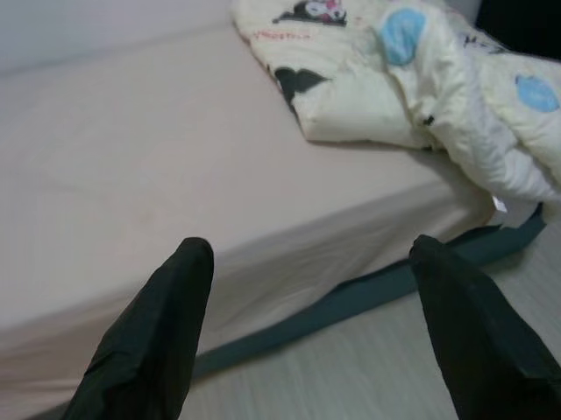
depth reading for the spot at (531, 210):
64.7 centimetres
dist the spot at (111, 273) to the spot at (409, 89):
55.6 centimetres
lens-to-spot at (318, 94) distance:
70.6 centimetres
